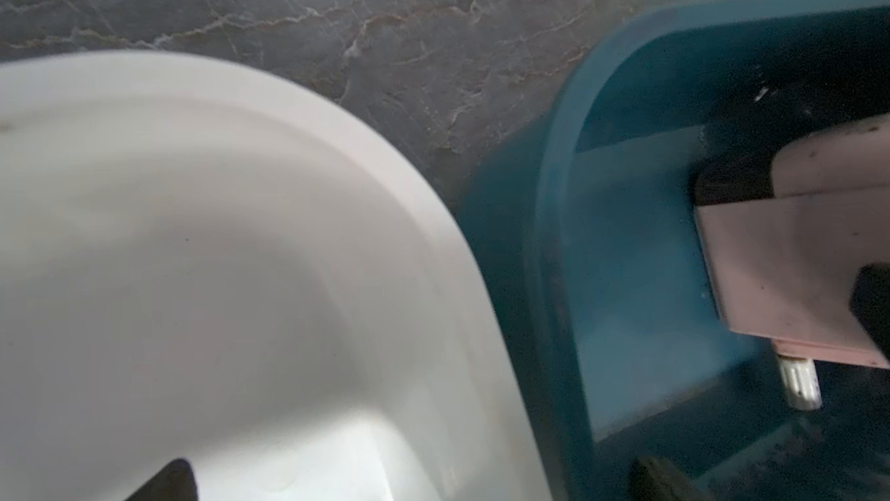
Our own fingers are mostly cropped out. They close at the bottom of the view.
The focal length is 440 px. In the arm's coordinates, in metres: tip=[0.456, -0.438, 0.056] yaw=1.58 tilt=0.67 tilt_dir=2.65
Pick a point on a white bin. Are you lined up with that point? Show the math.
White bin: at (48, 82)
Going straight down, the gripper lands at: (365, 438)
Gap right in the image ≈ -0.059 m
Gap up in the image ≈ 0.064 m
Image right, in the arm's axes = (cos(yaw), sin(yaw)) = (cos(1.58), sin(1.58)) = (-0.009, 1.000)
Image up, in the arm's axes = (-sin(yaw), cos(yaw)) = (-1.000, -0.009)
Move = gap right × image right + gap up × image up = -0.059 × (-0.009, 1.000) + 0.064 × (-1.000, -0.009) = (-0.063, -0.060) m
Goal = tip + move = (0.456, -0.438) + (-0.063, -0.060) = (0.393, -0.498) m
Distance to move = √((-0.063)² + (-0.060)²) = 0.087 m
Lined up (within 0.02 m)? 0.087 ≥ 0.02, so no
